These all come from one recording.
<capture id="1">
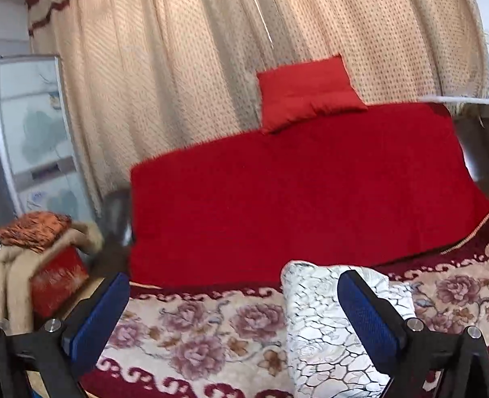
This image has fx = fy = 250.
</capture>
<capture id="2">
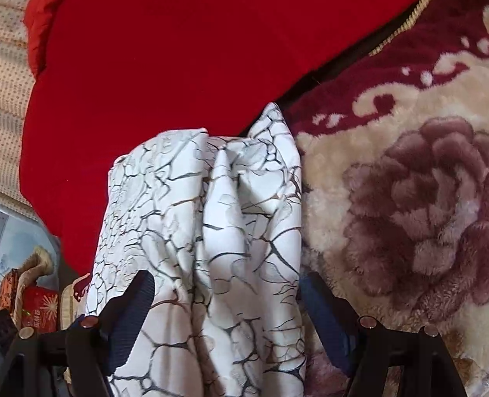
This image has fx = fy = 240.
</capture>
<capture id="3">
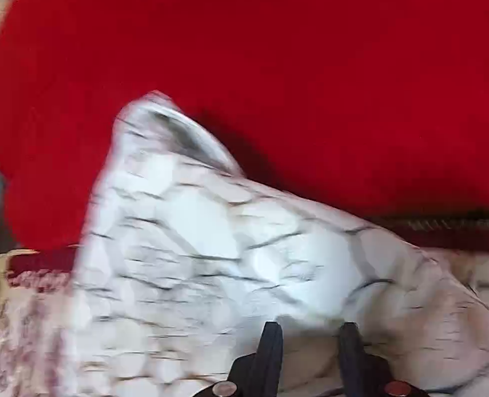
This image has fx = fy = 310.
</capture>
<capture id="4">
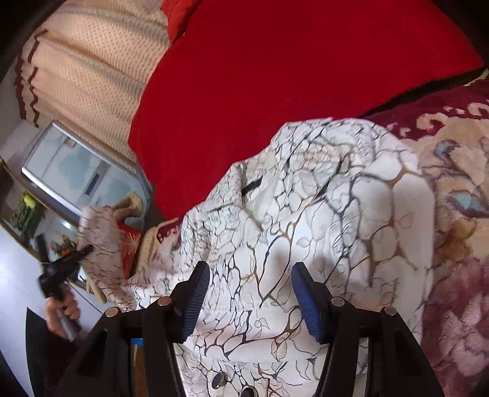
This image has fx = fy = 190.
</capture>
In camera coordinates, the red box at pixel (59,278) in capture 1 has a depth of 67.5 centimetres.
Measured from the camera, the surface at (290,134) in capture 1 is 86.7 centimetres away.
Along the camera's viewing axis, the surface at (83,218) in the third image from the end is 58.0 centimetres out.
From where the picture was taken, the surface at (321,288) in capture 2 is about 9.8 centimetres away.
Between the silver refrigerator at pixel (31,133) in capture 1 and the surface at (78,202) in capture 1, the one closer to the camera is the silver refrigerator at pixel (31,133) in capture 1.
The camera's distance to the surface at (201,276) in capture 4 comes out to 10.1 centimetres.
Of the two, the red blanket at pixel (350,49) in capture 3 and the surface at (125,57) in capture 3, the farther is the surface at (125,57) in capture 3.
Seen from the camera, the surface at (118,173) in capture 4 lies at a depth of 111.5 centimetres.
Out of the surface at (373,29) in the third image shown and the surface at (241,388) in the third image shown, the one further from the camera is the surface at (373,29) in the third image shown.
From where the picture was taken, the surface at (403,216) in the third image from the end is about 13.3 centimetres away.
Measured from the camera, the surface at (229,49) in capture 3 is 17.4 centimetres away.
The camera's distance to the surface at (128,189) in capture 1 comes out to 117.1 centimetres.
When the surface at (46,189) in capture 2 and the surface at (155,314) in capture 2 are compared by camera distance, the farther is the surface at (46,189) in capture 2.
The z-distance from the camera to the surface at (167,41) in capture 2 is 28.8 centimetres.
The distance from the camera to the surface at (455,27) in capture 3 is 12.1 centimetres.
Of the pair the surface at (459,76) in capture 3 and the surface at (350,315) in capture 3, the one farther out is the surface at (459,76) in capture 3.
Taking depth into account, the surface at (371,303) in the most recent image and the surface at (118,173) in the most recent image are 148.3 centimetres apart.
